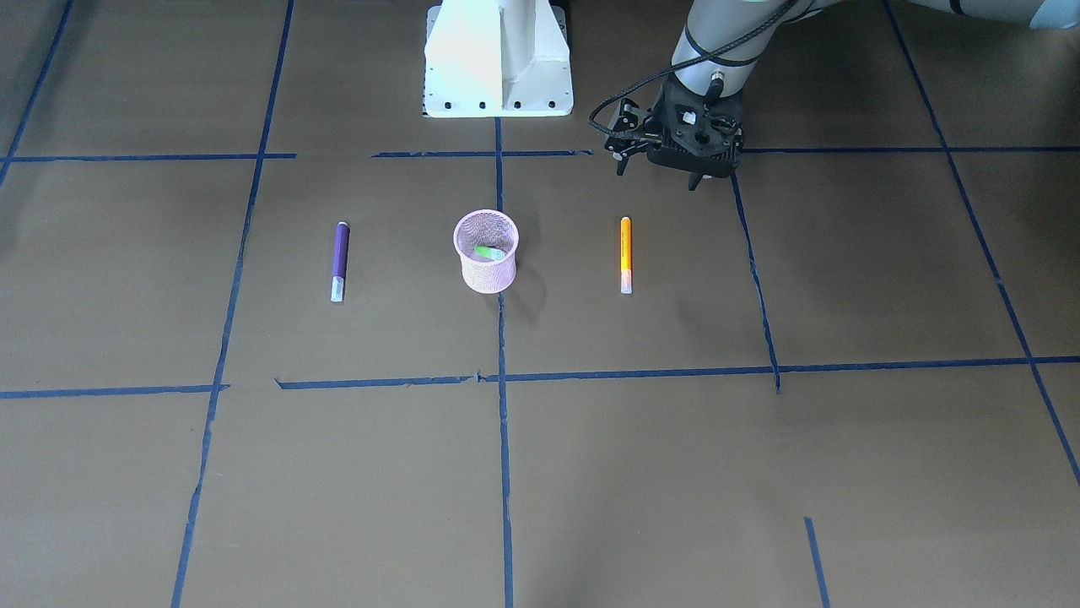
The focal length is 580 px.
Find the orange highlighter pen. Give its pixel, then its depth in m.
(626, 224), 0.941 m
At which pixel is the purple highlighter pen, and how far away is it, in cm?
(341, 256), 89.2 cm
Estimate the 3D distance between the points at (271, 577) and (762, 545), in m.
0.621
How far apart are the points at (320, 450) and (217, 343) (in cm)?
22.7
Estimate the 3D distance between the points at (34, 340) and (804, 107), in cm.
129.2
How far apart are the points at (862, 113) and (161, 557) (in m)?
1.298
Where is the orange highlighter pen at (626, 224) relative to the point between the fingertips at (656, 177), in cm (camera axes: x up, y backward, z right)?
-2.6, -21.9, -0.6
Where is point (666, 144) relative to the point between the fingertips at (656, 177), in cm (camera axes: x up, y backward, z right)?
-0.9, 17.7, -2.6
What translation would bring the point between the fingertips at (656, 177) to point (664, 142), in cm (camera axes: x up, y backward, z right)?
-0.7, 17.7, -2.8
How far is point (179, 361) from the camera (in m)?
0.819
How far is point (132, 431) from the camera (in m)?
0.782
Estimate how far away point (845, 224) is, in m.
0.968
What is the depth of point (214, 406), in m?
0.803
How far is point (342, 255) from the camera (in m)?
0.892
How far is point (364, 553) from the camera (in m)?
0.733
